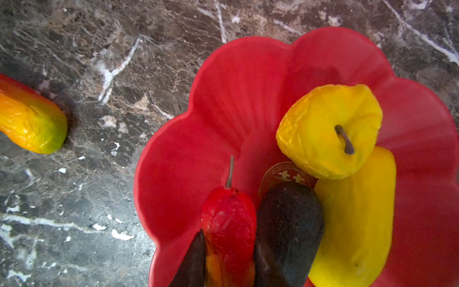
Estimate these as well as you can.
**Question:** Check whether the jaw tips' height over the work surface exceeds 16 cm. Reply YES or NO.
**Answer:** NO

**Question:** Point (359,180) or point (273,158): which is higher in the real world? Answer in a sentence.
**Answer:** The one that's higher is point (359,180).

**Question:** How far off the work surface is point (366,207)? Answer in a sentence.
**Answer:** Relative to the work surface, the height of point (366,207) is 5.2 cm.

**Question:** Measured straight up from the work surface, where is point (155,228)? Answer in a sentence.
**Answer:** Measured up from the work surface, point (155,228) is at 4.8 cm.

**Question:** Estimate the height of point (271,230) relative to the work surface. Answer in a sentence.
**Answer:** Relative to the work surface, the height of point (271,230) is 4.1 cm.

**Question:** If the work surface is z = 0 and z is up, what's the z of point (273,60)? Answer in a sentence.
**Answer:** Relative to the work surface, the height of point (273,60) is 4.2 cm.

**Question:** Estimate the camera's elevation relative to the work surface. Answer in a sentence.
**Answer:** The camera is 16.2 cm above the work surface.

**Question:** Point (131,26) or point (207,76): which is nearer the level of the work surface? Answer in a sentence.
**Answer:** The one that's lower is point (131,26).

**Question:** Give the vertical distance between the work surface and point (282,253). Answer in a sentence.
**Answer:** Point (282,253) is 4.7 cm above the work surface.

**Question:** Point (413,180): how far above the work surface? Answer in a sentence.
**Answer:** Relative to the work surface, the height of point (413,180) is 3.5 cm.

